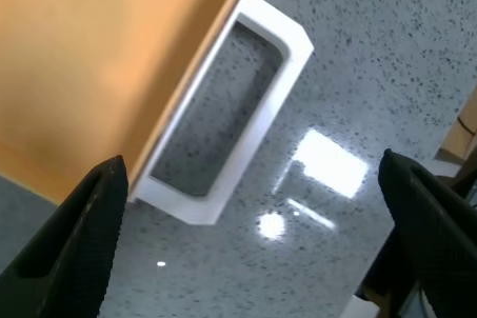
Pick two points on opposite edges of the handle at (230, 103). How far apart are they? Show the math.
True size ≈ 14.4 cm
Endpoints: (169, 213), (281, 14)
Size in the image = sqrt((281 - 169)^2 + (213 - 14)^2) = 228 px
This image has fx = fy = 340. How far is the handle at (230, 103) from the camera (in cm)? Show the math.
Depth = focal length * true size / size in the image = 340 * 14.4 / 228 = 21.5 cm
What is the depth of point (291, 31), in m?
0.214
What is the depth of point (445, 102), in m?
0.266
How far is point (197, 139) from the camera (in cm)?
24.8
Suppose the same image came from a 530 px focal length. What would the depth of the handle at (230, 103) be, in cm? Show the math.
Depth = focal length * true size / size in the image = 530 * 14.4 / 228 = 33.5 cm
